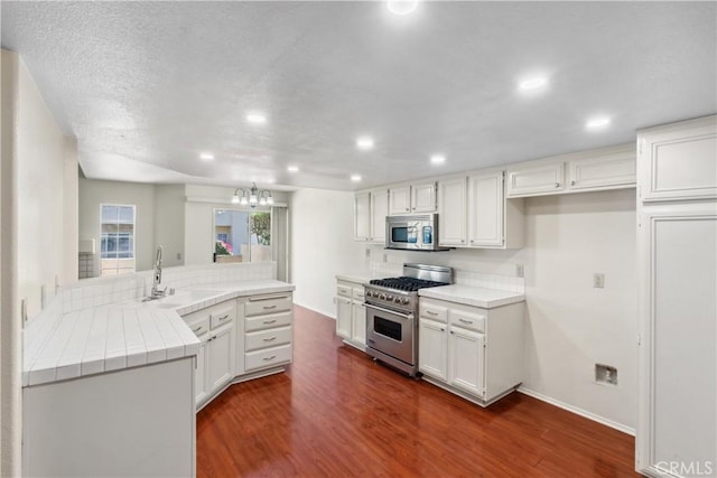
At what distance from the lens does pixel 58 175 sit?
7.94 ft

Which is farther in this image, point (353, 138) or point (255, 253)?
point (255, 253)

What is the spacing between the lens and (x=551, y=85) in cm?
160

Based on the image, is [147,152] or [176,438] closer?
[176,438]

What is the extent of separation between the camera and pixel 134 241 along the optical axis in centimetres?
664

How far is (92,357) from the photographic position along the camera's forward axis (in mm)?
1423

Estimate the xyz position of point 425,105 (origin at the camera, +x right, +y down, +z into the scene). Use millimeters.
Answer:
(363, -726, 1874)

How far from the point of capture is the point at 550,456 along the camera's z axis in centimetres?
244

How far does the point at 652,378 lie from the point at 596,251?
3.63 ft

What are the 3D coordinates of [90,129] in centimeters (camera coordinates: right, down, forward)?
(-186, -76, 238)

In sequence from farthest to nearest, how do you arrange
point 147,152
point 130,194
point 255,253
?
point 130,194 > point 255,253 > point 147,152

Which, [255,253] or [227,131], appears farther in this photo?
[255,253]

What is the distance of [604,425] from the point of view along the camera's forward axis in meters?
2.84

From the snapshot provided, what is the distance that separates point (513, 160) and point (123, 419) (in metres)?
3.29

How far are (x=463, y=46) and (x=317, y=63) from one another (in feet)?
1.88

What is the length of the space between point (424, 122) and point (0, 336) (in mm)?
2204

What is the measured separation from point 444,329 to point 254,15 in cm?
306

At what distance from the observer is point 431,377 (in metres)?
3.61

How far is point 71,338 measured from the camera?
1718mm

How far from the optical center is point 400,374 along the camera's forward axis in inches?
151

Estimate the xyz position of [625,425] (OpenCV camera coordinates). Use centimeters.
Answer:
(215, 150, 277)

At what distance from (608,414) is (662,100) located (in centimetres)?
249

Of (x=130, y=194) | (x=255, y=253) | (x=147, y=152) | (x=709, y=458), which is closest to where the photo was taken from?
(x=709, y=458)
